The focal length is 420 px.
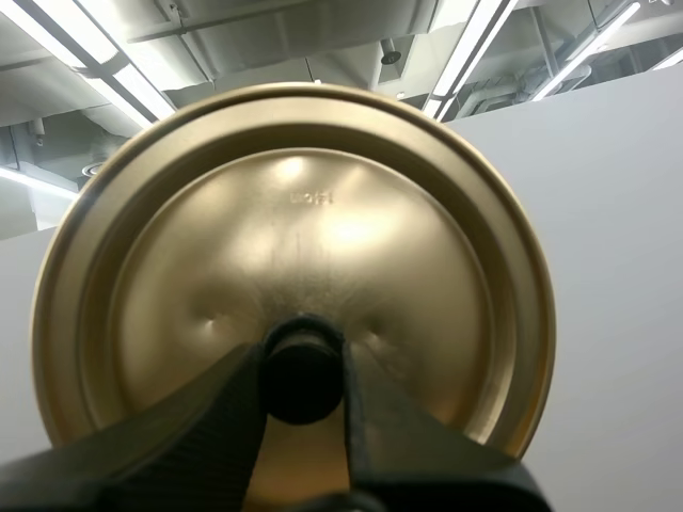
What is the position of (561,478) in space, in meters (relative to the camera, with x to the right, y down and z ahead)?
(0.190, 0.199, 0.366)

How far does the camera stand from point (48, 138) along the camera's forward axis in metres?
2.843

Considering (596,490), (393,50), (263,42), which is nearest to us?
(596,490)

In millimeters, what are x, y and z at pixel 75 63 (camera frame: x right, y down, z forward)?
(-1135, -795, 1702)

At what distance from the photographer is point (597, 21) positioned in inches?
99.96

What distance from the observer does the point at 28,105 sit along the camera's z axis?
7.427 feet

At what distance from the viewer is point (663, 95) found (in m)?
0.433

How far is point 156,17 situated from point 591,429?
2.132 metres

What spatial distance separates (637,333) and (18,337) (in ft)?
1.849

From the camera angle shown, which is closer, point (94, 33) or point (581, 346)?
point (581, 346)

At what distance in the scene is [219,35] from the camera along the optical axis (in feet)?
6.451

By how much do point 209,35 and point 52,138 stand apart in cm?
167.2

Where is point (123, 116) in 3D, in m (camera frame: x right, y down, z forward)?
(-1.497, -0.918, 2.727)

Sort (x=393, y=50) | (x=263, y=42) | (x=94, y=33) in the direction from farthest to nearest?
1. (x=393, y=50)
2. (x=263, y=42)
3. (x=94, y=33)

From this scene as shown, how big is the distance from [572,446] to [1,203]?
3.415 m

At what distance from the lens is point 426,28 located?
219.0 cm

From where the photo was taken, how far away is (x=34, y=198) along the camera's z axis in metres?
2.829

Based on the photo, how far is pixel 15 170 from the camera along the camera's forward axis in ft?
9.130

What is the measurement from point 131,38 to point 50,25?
45.8cm

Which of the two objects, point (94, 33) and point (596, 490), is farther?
point (94, 33)

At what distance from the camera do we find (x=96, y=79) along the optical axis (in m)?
1.843

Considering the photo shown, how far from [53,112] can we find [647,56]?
157.88 inches

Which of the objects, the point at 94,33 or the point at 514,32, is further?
the point at 514,32
